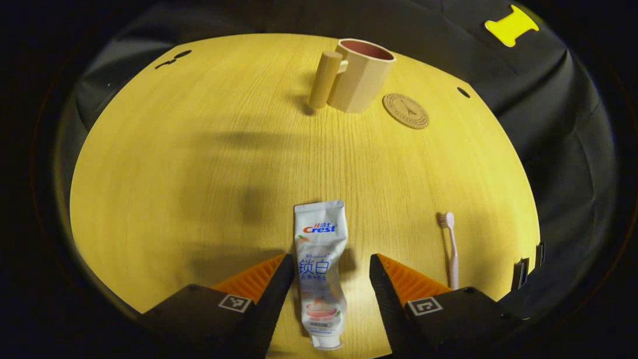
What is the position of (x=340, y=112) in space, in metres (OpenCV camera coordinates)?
(0.028, -0.106, 0.242)

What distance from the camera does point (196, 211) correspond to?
15.8cm

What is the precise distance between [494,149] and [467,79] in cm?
40.8

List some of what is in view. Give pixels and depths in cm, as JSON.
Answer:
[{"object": "cup", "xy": [363, 75], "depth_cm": 18.3}, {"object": "desktop", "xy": [196, 164], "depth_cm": 17.9}]

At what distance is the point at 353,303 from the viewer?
143 millimetres

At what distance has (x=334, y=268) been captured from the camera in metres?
0.135

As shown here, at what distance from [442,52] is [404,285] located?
67.9 centimetres

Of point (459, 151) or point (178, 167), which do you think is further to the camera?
point (459, 151)

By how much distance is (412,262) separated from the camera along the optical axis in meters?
0.167

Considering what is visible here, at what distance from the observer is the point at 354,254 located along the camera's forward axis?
0.166 m

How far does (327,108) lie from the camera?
0.242 m

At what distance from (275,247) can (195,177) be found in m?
0.120

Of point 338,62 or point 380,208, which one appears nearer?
point 338,62

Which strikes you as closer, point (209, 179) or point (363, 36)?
point (209, 179)

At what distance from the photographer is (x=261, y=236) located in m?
0.161

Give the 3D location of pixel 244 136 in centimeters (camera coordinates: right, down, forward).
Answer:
(-8.9, -5.7, 20.3)

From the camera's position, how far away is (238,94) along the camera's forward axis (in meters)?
0.231

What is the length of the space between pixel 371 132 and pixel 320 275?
0.660 ft
